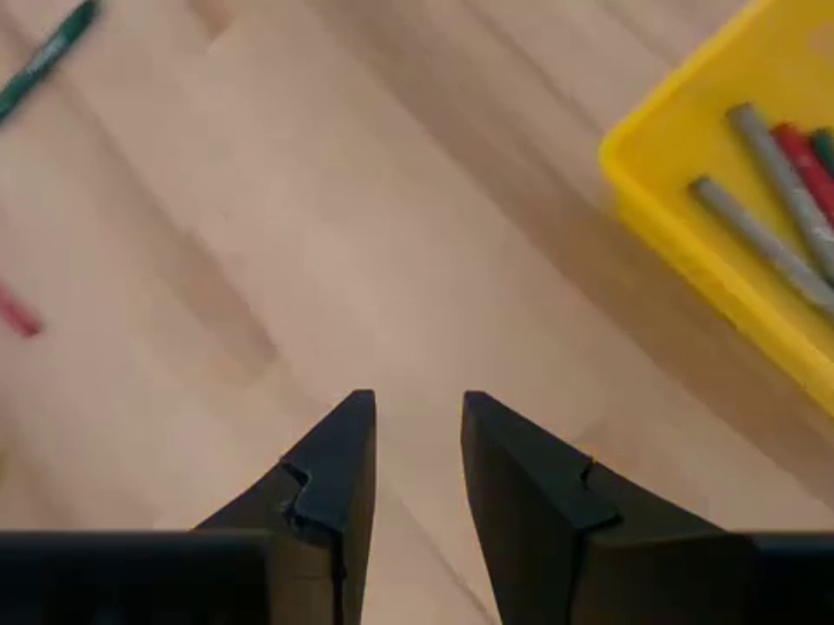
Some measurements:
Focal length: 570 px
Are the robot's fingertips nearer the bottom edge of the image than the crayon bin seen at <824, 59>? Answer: Yes.
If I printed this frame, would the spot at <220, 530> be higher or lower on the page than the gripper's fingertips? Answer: Lower.
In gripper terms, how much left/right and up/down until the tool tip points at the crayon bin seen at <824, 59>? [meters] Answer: Right: 0.156 m; up: 0.071 m.
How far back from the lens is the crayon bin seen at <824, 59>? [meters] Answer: 0.207 m.
